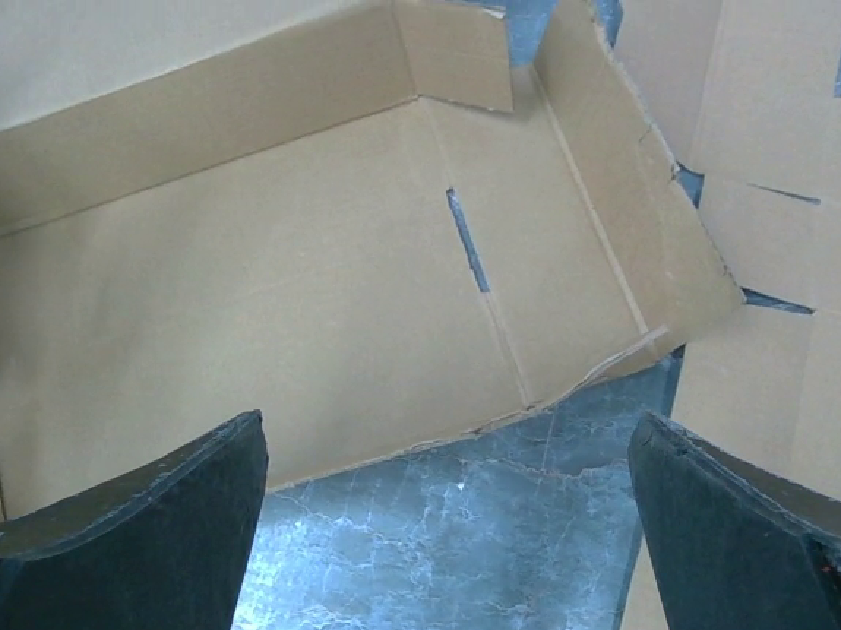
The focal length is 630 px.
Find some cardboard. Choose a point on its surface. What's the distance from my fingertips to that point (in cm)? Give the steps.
Where the fingertips would meet: at (446, 424), depth: about 15.0 cm
Cardboard: at (239, 266), depth: about 32.3 cm
Ahead = object depth - fingertip depth = 32.3 - 15.0 = 17.3 cm
Right of the fingertips: about -10.8 cm
Down from the fingertips: about -6.1 cm
Straight-line distance = sqrt(ahead^2 + right^2 + down^2) = sqrt(17.3^2 + (-10.8)^2 + (-6.1)^2) = 21.3 cm
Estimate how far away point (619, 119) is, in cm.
27.7
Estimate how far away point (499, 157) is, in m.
0.328
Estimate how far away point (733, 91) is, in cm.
32.3
